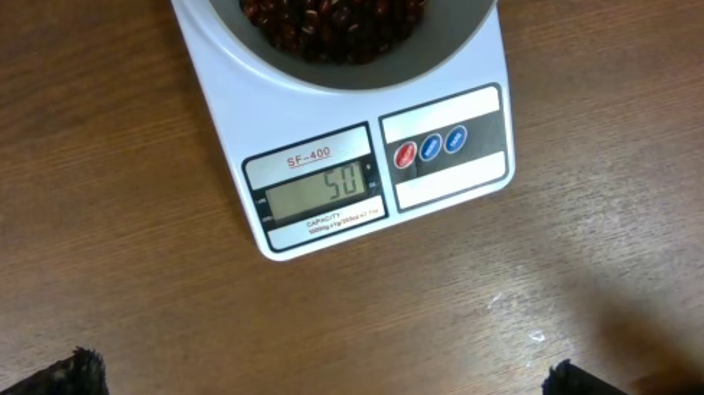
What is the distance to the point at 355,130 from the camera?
24.3 cm

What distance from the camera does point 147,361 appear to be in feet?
0.881

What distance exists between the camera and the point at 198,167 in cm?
25.2

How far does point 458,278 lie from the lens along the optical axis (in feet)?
0.983

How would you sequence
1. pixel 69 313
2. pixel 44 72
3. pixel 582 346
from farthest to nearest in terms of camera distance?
pixel 582 346, pixel 69 313, pixel 44 72

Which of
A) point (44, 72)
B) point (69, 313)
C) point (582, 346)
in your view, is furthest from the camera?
point (582, 346)

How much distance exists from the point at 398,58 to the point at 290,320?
0.167 metres

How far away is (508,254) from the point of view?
0.303 metres

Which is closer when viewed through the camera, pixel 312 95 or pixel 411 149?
pixel 312 95

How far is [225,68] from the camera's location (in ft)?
0.728

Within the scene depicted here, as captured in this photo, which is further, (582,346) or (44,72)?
(582,346)

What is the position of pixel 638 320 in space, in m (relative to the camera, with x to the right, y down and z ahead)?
(0.205, 0.089, 0.337)

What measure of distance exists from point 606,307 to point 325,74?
0.265 meters

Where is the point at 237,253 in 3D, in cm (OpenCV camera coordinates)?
(-6.6, 3.2, 26.6)

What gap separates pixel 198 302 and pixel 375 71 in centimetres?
16.6

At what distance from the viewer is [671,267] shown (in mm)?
333

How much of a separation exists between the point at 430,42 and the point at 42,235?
21.9 cm

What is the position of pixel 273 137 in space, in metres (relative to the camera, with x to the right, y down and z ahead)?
(-0.039, -0.030, 0.234)

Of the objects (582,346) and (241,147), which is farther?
(582,346)

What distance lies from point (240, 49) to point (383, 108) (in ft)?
0.317

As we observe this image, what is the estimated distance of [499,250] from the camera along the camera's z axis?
0.988 ft

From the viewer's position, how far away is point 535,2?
0.890 feet

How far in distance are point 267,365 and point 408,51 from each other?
0.661 feet
